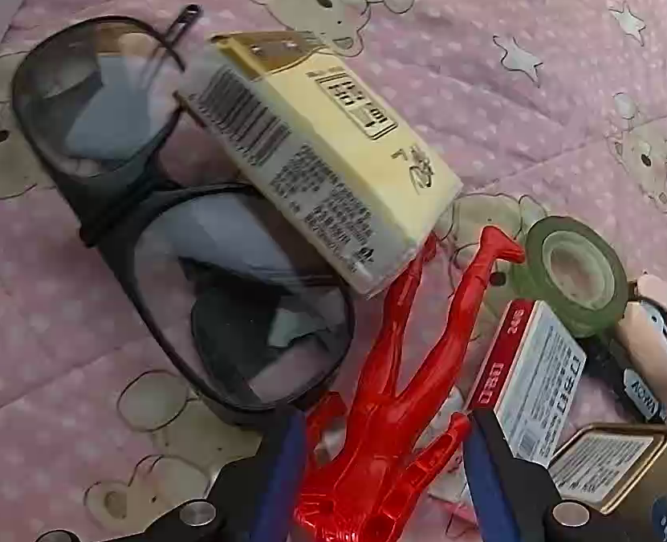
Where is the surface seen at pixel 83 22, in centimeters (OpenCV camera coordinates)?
(-8.9, -8.7, 14.1)

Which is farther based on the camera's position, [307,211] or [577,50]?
[577,50]

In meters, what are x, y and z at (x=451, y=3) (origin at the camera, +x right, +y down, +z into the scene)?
(0.051, -0.122, 0.195)

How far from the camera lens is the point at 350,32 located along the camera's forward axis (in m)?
0.175

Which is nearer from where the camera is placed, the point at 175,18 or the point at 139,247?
the point at 139,247

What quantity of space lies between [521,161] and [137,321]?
15.4 centimetres

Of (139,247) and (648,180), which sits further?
(648,180)

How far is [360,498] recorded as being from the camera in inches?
4.21

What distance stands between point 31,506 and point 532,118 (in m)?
0.234

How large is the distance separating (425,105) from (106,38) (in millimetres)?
120

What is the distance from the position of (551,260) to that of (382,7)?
0.403 ft

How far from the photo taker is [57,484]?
0.114 m

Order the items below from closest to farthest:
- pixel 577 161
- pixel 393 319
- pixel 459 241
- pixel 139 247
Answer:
pixel 139 247 < pixel 393 319 < pixel 459 241 < pixel 577 161

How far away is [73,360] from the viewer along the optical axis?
124mm

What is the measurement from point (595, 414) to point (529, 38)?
175 mm

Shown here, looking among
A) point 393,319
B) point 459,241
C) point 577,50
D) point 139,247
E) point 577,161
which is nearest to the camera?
point 139,247

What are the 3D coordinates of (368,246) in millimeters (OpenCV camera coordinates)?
(8, -6, 117)

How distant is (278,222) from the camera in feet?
0.438

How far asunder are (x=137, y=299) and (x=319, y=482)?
0.063 metres

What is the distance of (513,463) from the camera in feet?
0.292

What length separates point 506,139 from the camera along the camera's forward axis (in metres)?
0.186

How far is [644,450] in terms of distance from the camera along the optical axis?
0.413 feet

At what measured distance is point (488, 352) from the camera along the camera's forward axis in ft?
0.485
